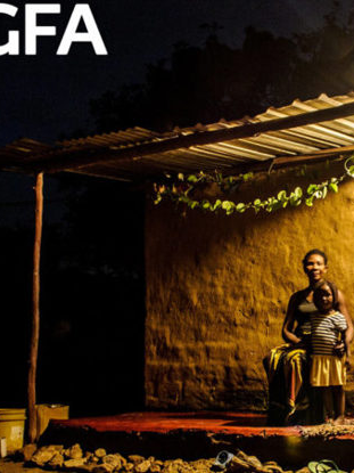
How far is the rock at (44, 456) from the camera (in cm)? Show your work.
Endpoints: (31, 461), (57, 450)
Real size ≈ 27.5 cm
Apparent size = sqrt((57 - 31)^2 + (461 - 450)^2) = 28 px
Focal length ≈ 710 px
Depth = focal length * real size / apparent size = 710 * 27.5 / 28 = 697.3 cm
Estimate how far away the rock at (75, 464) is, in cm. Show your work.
Endpoints: (63, 465), (86, 465)
Real size ≈ 20.5 cm
Apparent size = 86 - 63 = 23 px
Depth = focal length * real size / apparent size = 710 * 20.5 / 23 = 632.8 cm
